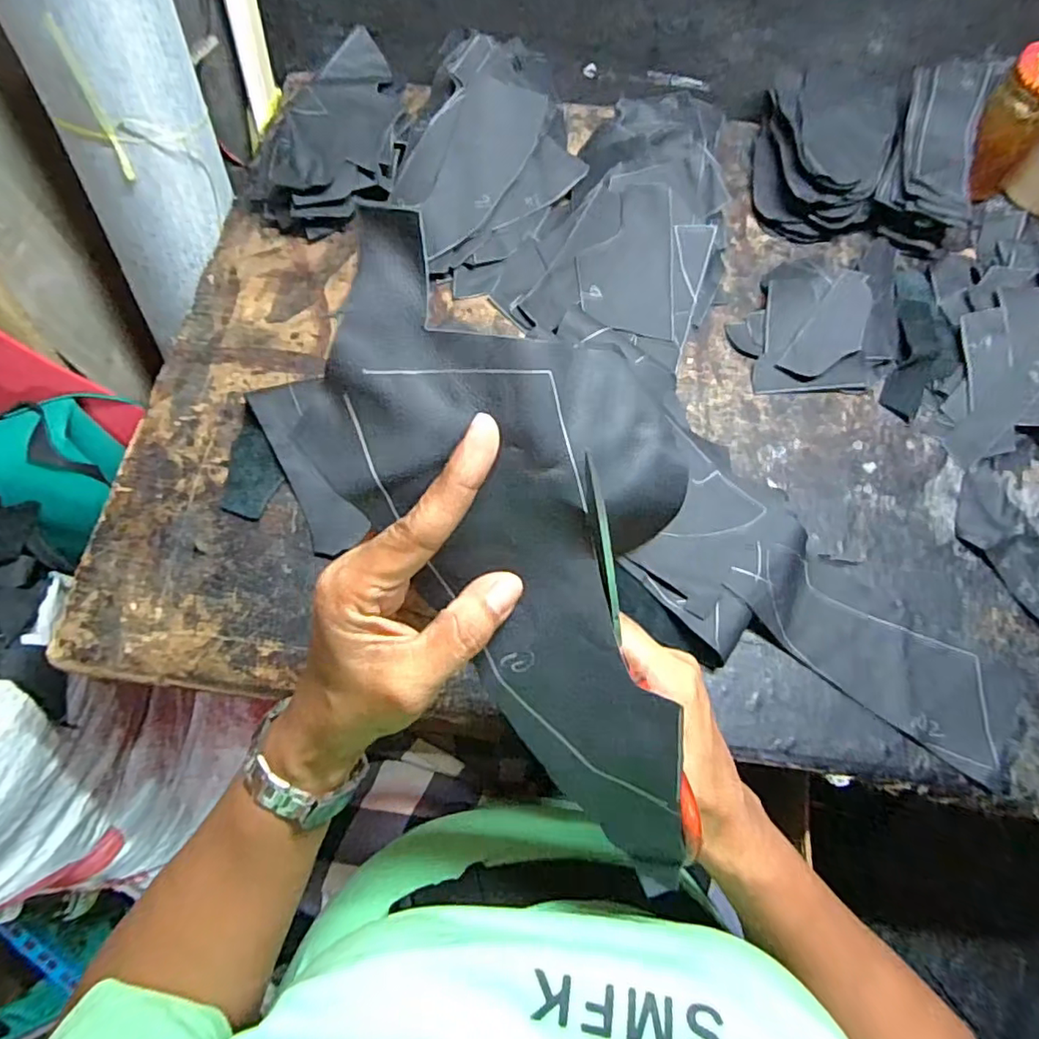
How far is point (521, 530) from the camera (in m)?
0.203
